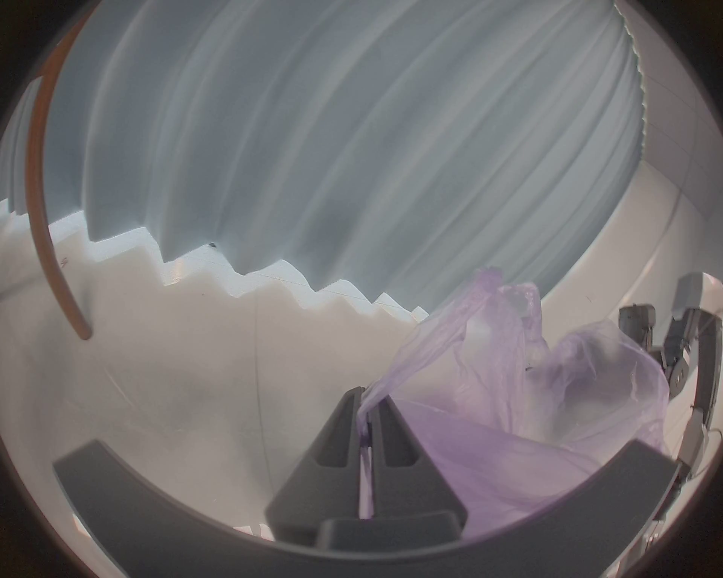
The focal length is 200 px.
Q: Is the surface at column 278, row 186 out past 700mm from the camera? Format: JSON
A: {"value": false}
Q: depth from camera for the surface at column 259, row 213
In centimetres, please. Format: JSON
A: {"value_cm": 34}
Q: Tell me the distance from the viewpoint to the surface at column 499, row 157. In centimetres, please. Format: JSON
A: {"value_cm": 38}
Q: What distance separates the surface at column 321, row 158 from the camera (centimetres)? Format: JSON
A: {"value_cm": 34}
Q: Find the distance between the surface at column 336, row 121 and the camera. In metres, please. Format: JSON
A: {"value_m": 0.29}
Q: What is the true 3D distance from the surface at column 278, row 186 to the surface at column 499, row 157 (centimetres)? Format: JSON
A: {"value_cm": 54}
